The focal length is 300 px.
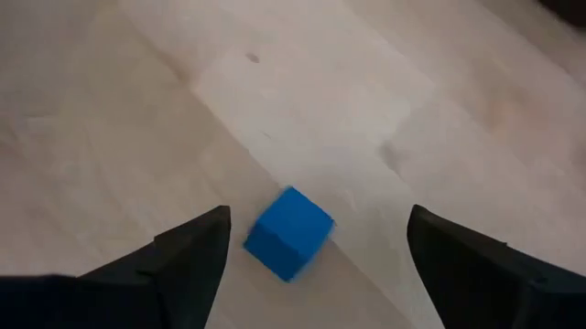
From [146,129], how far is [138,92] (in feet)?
0.074

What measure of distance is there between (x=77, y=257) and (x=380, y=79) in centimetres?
19.4

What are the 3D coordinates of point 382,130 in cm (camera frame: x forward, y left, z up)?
(15.4, -4.6, 1.9)

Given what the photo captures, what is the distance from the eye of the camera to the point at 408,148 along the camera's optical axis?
152 mm

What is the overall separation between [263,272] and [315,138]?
75 mm

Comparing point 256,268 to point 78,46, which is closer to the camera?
point 256,268

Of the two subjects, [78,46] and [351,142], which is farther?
[78,46]

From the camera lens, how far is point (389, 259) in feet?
0.486

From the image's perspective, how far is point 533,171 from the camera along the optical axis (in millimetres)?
145

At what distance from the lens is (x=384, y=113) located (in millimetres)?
155

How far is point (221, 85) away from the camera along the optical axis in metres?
0.165

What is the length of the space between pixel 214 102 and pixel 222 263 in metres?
0.099

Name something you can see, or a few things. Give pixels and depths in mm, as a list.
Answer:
- blue cube (288,232): 143 mm

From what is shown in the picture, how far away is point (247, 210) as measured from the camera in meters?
0.157

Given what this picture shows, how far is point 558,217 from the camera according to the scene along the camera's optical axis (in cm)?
14.2

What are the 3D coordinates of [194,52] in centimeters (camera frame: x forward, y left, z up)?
(16.9, 5.6, 6.5)

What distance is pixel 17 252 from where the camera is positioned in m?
0.169
